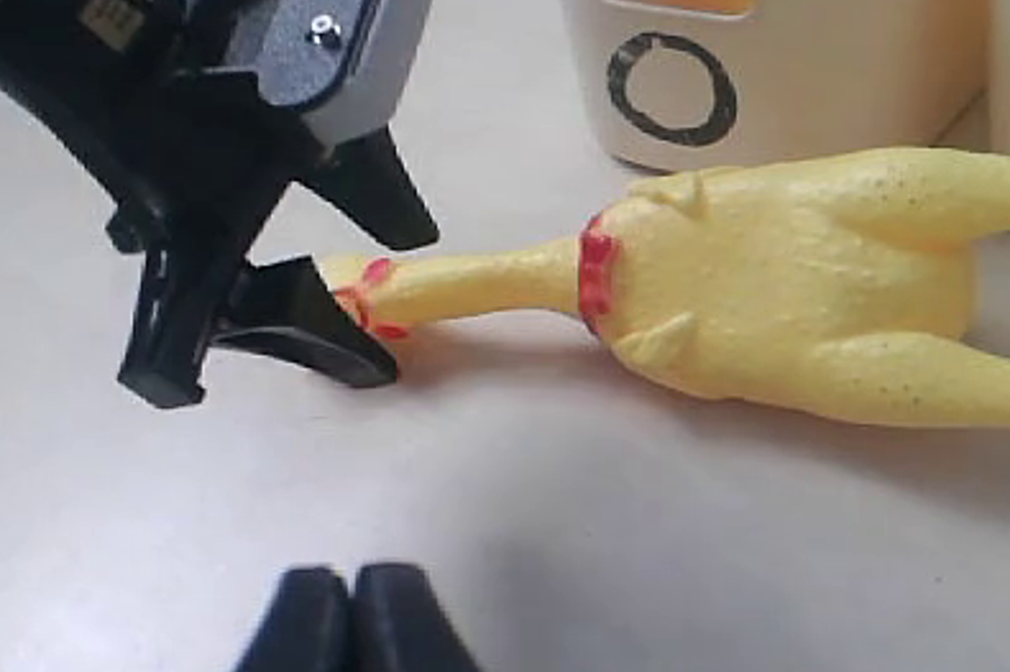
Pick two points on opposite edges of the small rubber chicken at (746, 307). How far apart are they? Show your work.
Real size ≈ 8.2 cm
Endpoints: (746, 169), (746, 399)
Apparent size = 399 - 169 = 230 px
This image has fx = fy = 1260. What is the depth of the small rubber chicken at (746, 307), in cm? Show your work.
Distance from the camera = focal length · real size / apparent size = 1260 · 8.2 / 230 = 44.9 cm
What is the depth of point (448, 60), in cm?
73.4
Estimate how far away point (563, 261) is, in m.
0.48
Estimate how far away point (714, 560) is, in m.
0.41
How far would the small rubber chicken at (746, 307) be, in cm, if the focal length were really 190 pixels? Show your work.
Distance from the camera = focal length · real size / apparent size = 190 · 8.2 / 230 = 6.8 cm
